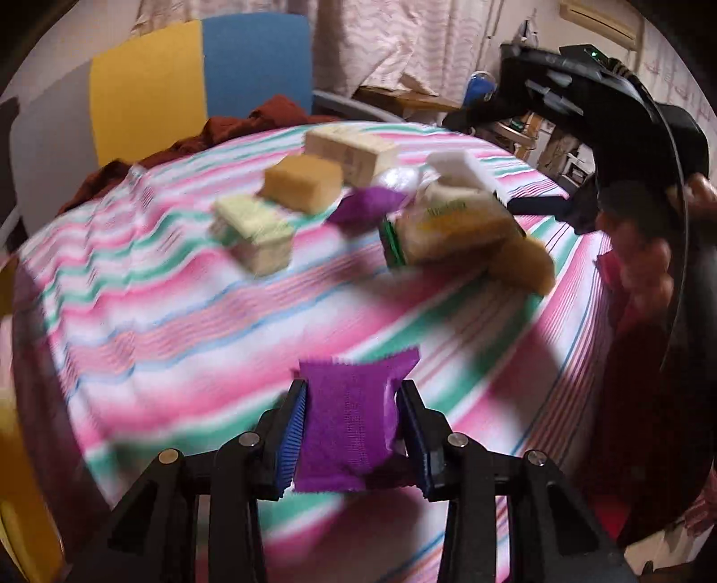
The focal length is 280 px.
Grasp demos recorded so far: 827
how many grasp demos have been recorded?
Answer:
827 grasp demos have been recorded so far.
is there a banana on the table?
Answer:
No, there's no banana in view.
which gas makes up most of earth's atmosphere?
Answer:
Nitrogen makes up most of it, at about 78 percent.
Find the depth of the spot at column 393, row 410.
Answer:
106 mm.
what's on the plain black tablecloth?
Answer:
It's striped, not plain black.
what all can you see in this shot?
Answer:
A striped cloth with packets and small blocks on it, a black gripper, another black device held by a hand, a chair back and curtains.
